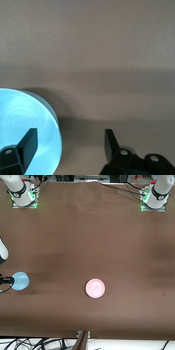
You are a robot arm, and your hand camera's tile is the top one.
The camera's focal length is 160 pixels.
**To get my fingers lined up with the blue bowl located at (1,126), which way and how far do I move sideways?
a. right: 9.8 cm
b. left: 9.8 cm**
b.

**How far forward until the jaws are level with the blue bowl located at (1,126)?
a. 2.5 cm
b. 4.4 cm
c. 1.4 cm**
b.

